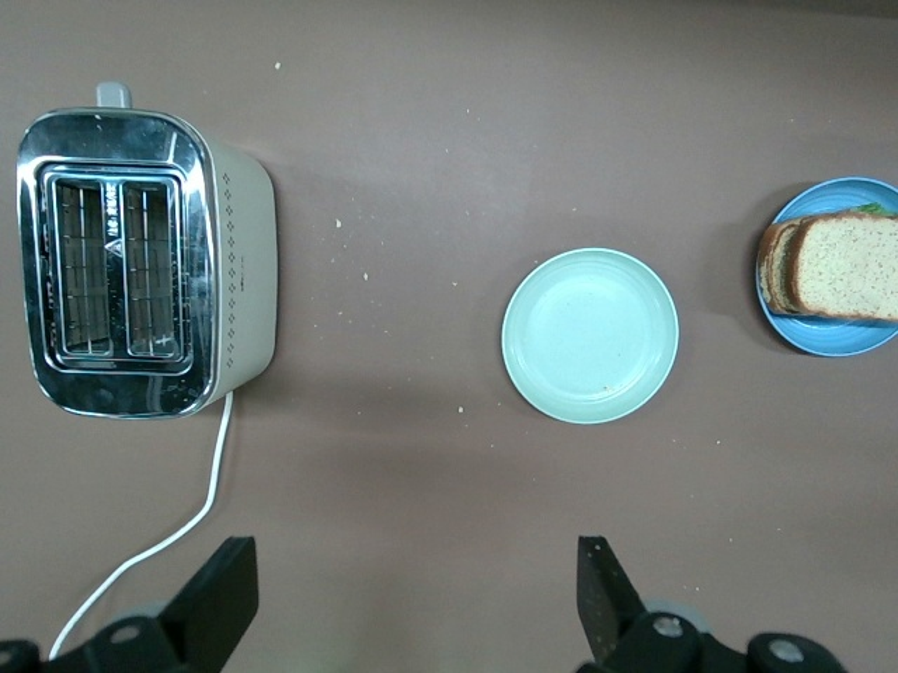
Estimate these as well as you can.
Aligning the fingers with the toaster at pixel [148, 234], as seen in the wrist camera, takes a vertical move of 13 cm up.
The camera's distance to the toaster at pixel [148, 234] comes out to 45 cm.
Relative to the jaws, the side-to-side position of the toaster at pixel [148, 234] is 24 cm to the left.
